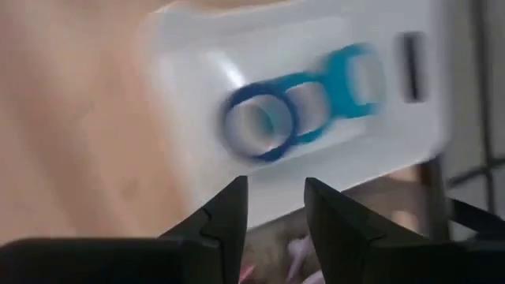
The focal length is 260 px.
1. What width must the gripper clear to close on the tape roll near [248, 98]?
The tape roll near [248, 98] is roughly 5.9 centimetres across.
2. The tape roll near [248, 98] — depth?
The tape roll near [248, 98] has a depth from the camera of 18.7 centimetres.
